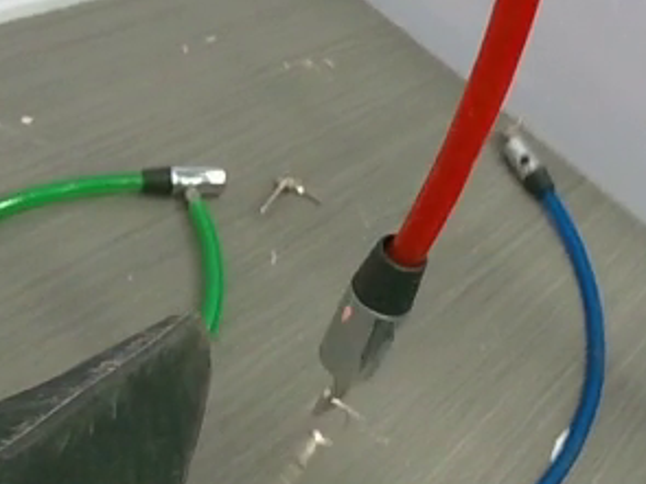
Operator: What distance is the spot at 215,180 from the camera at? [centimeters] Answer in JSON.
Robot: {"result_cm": 66.2}
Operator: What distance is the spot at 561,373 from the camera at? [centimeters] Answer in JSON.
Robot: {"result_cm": 63.9}
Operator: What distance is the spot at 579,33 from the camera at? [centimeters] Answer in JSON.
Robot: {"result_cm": 82.2}
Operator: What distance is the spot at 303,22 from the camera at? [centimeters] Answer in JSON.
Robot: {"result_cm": 86.3}
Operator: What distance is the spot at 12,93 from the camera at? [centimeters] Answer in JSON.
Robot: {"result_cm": 69.6}
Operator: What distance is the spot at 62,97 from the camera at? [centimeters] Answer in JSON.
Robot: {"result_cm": 70.6}
